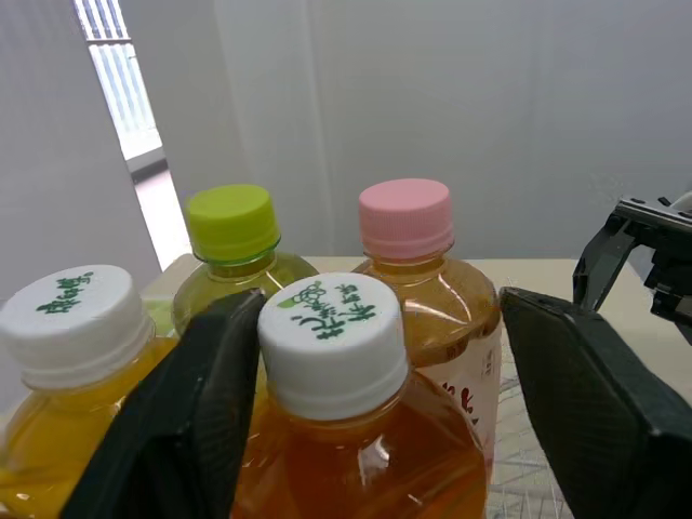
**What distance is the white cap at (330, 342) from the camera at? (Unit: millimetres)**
The camera is 78 mm from the white cap at (330, 342).

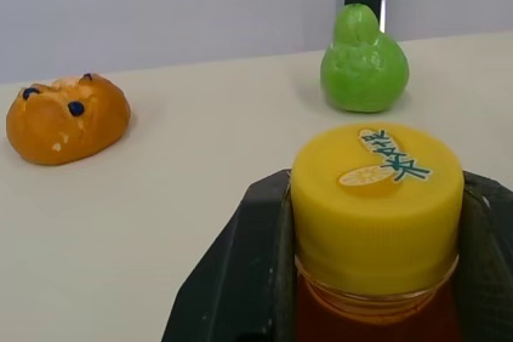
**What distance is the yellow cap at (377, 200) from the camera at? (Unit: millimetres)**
The camera is 77 mm from the yellow cap at (377, 200).

